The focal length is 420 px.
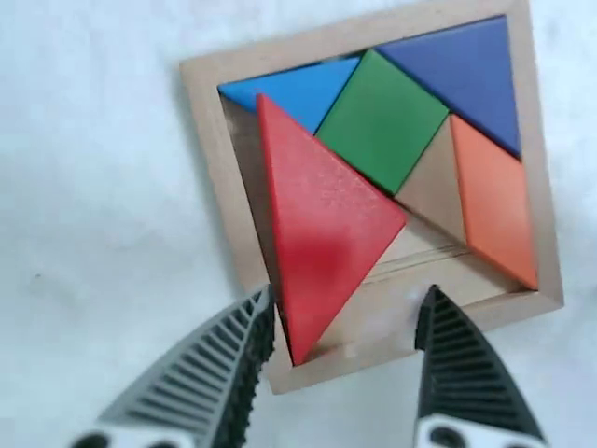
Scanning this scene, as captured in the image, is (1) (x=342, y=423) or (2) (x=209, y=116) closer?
(2) (x=209, y=116)

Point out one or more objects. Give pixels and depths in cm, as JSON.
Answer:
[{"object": "large red triangle", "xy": [318, 224], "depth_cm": 13.5}, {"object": "light blue triangle", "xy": [299, 90], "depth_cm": 12.9}, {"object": "orange parallelogram", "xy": [493, 204], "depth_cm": 14.2}, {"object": "dark blue triangle", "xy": [467, 70], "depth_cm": 13.1}, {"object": "green square", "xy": [382, 121], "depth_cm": 13.3}, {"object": "square wooden tray", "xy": [215, 178], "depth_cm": 13.5}]

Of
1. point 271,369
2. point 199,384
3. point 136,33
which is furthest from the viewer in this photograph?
point 271,369

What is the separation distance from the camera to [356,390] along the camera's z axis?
0.522ft

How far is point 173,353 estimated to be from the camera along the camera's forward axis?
0.098 meters

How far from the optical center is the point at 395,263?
14.7cm

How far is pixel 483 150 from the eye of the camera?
138mm

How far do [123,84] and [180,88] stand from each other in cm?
1.7

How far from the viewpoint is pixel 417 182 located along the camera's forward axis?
0.138 meters

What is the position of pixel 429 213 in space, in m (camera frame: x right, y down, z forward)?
(0.047, -0.002, 0.141)

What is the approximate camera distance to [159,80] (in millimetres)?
128

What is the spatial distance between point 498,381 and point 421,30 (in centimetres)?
9.8

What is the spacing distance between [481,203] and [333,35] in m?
0.072

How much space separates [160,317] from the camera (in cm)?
14.7

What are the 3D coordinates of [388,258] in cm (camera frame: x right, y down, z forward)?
(3.4, 1.4, 14.6)

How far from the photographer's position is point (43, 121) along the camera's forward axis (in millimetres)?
129

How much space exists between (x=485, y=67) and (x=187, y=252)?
0.111 m
